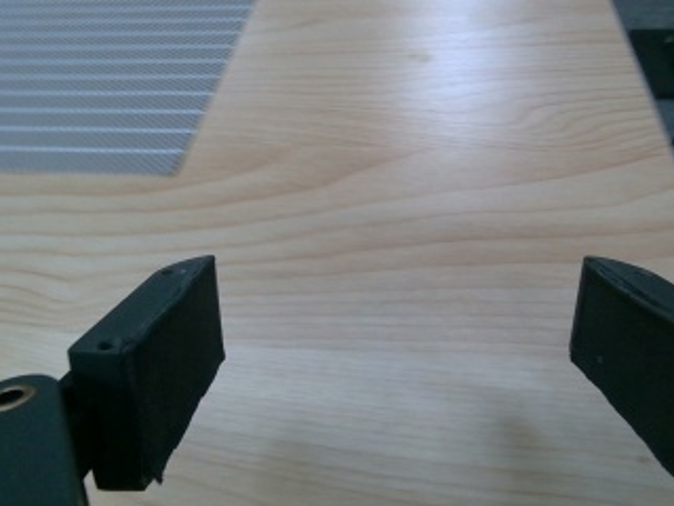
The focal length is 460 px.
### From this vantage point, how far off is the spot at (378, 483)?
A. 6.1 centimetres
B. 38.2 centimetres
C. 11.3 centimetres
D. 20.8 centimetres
C

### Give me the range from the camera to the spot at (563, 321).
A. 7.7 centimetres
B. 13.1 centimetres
B

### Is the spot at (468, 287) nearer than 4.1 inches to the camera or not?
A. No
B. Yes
A

